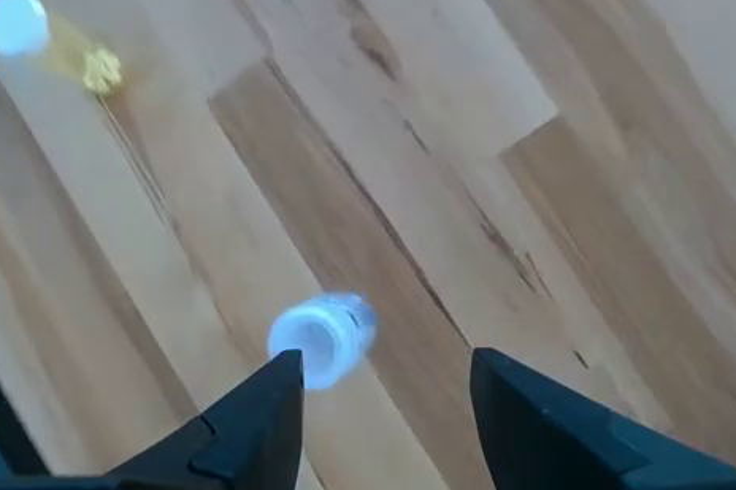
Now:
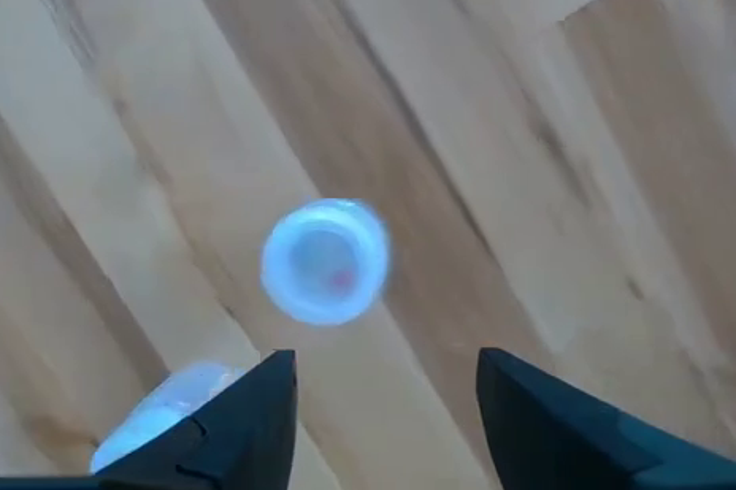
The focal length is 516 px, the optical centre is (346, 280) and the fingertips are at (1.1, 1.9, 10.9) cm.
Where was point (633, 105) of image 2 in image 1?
[562, 210]
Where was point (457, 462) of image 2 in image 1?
out of view
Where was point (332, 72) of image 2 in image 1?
[327, 194]
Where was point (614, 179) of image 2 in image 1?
[553, 268]
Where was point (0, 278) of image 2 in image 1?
[87, 355]
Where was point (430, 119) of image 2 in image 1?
[402, 227]
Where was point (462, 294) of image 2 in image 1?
[437, 363]
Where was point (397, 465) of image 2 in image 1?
out of view
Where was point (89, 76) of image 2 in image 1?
[155, 206]
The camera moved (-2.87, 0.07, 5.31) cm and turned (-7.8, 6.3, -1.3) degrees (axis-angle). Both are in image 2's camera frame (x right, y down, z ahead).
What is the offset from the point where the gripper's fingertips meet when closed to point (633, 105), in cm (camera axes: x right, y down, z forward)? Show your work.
In image 1: (562, 210)
Lens distortion: small
Without the rotation = (562, 210) rotated by (7.8, -6.3, 1.3) degrees = (505, 145)
Parallax in x = 505 − 633 = -128 px
Pixels from centre = 505 − 346 = 159 px
Depth = (focal length × move right − pixels from centre × move ahead) / parallax = (516 × (-2.87) − 159 × 5.31) / (-128) = (-1480.92 − 844.29) / (-128) = -2325.21 / (-128) = 18.2 cm
Right of the camera = (x − centre x) × depth / focal length = (633 − 346) × 18.2 / 516 = 10.1 cm
Down from the camera = (y − centre y) × depth / focal length = (105 − 280) × 18.2 / 516 = -6.2 cm
From the fingertips = (right, down, depth) − fingertips = (10.1, -6.2, 18.2) − (1.1, 1.9, 10.9) = (9.0, -8.1, 7.3) cm
If I closed now, would that point be between the fingertips? no
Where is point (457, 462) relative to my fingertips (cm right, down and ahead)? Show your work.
In image 1: out of view, so can't triangulate
Depth by eye ≈ 20.8 cm
Right of the camera = (x − centre x) × depth / focal length = (457 − 346) × 20.8 / 516 = 4.5 cm
Down from the camera = (y − centre y) × depth / focal length = (462 − 280) × 20.8 / 516 = 7.3 cm
From the fingertips = (right, down, depth) − fingertips = (4.5, 7.3, 20.8) − (1.1, 1.9, 10.9) = (3.4, 5.4, 9.9) cm
If I closed now, would that point be between the fingertips? no
